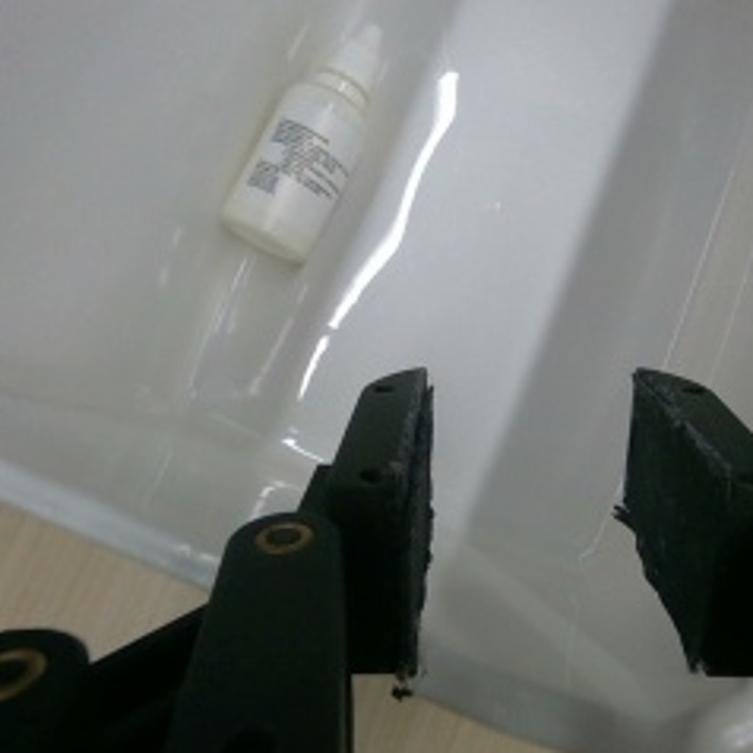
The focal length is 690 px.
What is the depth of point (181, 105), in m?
0.202
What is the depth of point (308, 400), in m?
0.239
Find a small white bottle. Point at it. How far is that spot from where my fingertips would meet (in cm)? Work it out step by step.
Where the fingertips would meet: pixel (530, 425), depth ≈ 11.4 cm
Small white bottle: pixel (305, 153), depth ≈ 22.8 cm
Forward = object depth − fingertip depth = 22.8 − 11.4 = 11.4 cm
Right of the fingertips ≈ -6.5 cm
Down from the fingertips ≈ -8.3 cm
Distance = √(forward² + right² + down²) = √(11.4² + (-6.5)² + (-8.3)²) = 15.5 cm
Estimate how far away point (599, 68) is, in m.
0.249
